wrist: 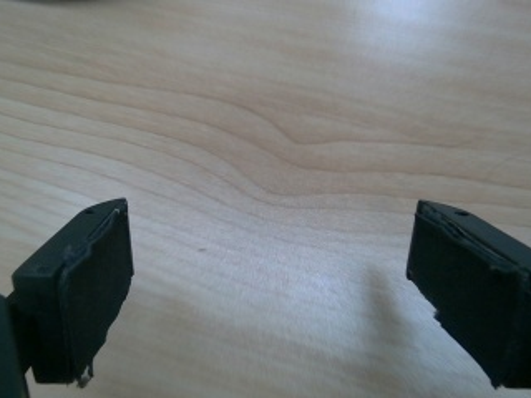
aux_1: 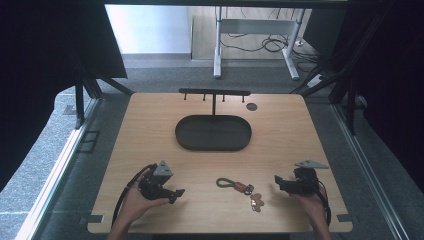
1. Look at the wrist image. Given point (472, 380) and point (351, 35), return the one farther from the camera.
point (351, 35)
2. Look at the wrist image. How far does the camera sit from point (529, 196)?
~0.135 m
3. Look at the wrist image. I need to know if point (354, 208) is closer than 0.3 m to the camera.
yep
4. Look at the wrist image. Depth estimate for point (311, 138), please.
~0.148 m
